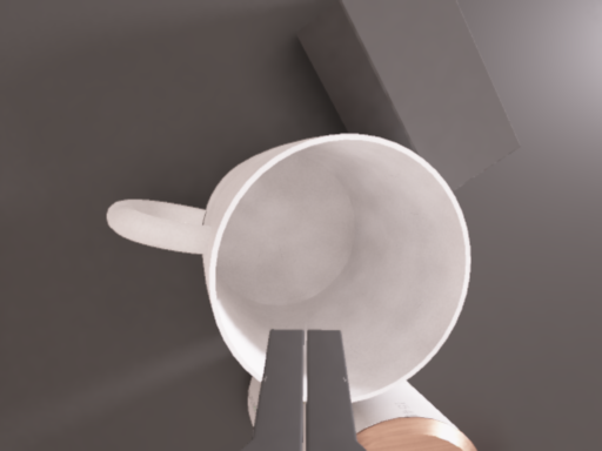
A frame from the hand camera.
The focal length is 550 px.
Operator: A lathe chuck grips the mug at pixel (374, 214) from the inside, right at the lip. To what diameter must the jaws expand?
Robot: 8.9 cm.
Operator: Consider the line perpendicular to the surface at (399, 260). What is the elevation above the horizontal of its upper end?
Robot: 4°.
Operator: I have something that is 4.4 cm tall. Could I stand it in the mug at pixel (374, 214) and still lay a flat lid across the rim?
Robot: Yes.
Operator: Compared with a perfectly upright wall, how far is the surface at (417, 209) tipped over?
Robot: 3°.
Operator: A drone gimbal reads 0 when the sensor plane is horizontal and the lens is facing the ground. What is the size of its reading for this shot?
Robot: 17°.
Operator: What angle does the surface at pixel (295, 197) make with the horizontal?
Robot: 0°.
